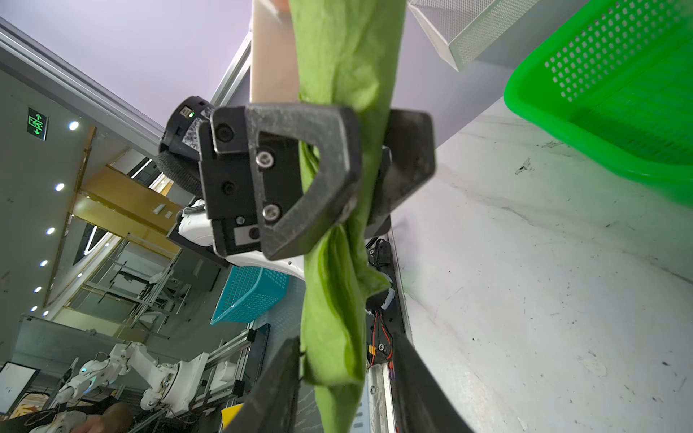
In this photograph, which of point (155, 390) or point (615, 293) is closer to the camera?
point (615, 293)

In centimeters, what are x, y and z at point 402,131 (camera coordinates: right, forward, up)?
(1.6, 6.4, 1.9)

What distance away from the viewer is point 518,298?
28.2 cm

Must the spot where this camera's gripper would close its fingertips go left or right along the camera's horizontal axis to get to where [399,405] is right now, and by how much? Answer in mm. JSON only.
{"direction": "right", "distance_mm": 20}

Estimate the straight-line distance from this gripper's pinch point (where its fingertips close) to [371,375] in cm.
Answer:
33.4

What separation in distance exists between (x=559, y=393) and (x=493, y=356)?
0.058 metres

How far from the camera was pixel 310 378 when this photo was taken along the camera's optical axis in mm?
89

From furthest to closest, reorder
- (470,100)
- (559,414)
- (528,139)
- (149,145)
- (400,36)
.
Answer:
1. (149,145)
2. (470,100)
3. (528,139)
4. (559,414)
5. (400,36)

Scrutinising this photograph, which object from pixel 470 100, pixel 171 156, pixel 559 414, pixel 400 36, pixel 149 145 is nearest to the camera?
pixel 400 36

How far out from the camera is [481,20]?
11.97 inches

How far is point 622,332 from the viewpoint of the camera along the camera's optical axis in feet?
0.696

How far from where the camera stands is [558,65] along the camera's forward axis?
12.61 inches

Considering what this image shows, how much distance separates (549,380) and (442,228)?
0.732 ft

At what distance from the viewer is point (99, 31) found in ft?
1.498

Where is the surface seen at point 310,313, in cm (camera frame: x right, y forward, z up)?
(-1.1, 8.6, -3.4)

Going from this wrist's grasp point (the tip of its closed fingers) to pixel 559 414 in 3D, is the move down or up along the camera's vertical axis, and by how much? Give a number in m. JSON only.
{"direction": "down", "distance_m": 0.119}

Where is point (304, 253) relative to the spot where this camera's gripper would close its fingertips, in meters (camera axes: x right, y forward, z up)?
(-0.015, 0.004, 0.034)

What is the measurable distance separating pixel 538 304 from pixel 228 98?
0.599 metres

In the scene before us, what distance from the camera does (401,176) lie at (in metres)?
0.067

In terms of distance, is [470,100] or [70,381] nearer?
[470,100]

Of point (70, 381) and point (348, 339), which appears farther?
point (70, 381)

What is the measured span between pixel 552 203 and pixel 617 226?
0.208 feet

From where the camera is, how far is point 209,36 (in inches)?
17.81

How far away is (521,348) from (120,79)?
80.5cm

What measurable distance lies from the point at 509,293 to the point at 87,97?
2.764 ft

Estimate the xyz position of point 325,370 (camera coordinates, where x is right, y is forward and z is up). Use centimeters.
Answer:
(-0.6, 8.3, -5.2)

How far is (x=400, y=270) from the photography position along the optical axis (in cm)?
43.5
